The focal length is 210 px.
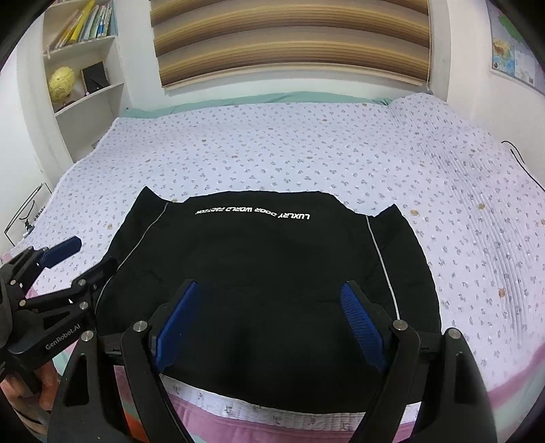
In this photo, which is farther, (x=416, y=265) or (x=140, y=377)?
(x=416, y=265)

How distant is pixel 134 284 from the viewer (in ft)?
0.855

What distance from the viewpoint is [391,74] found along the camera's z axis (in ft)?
2.171

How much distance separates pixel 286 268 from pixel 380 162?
1.558 feet

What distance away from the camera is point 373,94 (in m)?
0.775

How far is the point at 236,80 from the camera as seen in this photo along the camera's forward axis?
84.7 cm

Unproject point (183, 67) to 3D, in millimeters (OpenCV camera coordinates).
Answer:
(-456, -819, 777)

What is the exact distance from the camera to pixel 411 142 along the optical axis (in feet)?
1.892

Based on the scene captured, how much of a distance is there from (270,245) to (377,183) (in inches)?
14.29

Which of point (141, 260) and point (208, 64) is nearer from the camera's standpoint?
point (141, 260)

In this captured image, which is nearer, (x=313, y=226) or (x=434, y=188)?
(x=313, y=226)

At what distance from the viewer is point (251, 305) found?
0.734ft

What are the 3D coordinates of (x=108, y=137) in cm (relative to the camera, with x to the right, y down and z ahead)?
(-92.9, -50.6, 84.0)

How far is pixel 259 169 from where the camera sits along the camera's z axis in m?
0.579

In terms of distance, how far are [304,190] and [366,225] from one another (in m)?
0.210

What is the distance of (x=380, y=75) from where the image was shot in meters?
0.685

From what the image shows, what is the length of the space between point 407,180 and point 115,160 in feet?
3.658

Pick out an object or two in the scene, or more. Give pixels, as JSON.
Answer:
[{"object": "bed", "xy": [459, 238]}]
